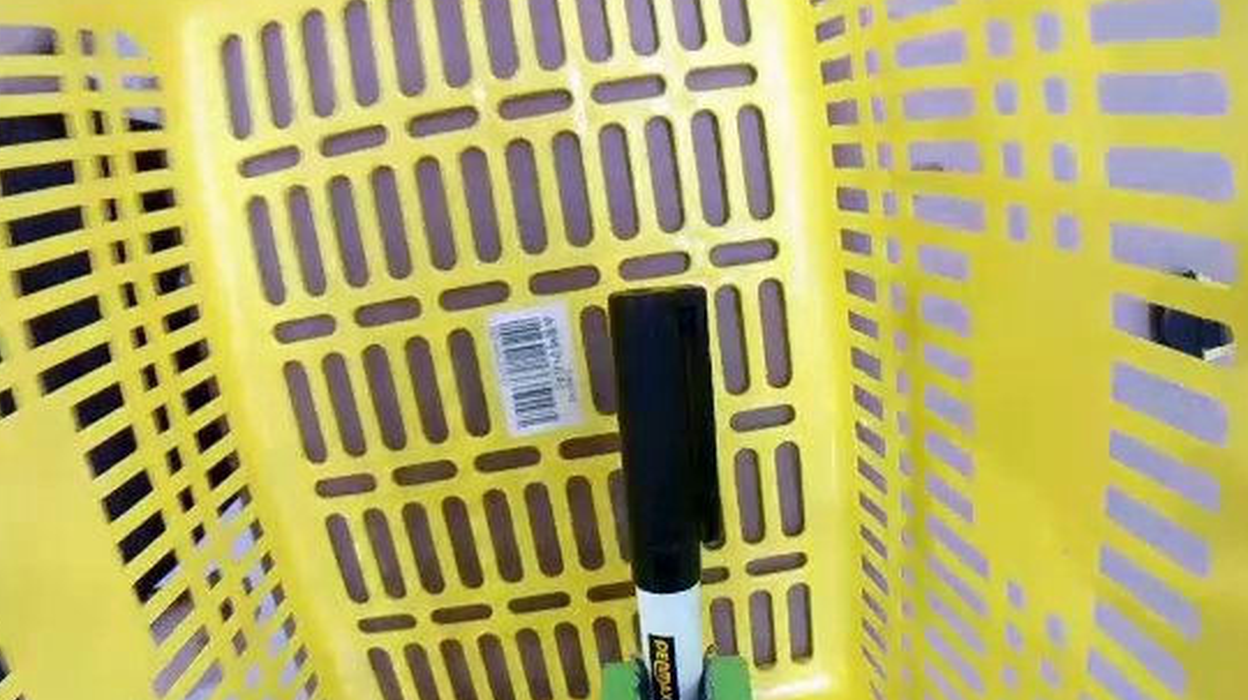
Prompt: Would the small white label seen at (x=535, y=370) lead if the black-and-white marker seen at (x=666, y=493) and the small white label seen at (x=535, y=370) got reeled in toward the camera together?
Response: no

Prompt: With y measured downward from the top of the image, whose center has the lower y number, the small white label seen at (x=535, y=370) or the black-and-white marker seen at (x=666, y=493)?
Response: the small white label

Prompt: If a horizontal line swept down the image from its top edge, which would it touch first, the black-and-white marker seen at (x=666, y=493) or the small white label seen at (x=535, y=370)?
Response: the small white label

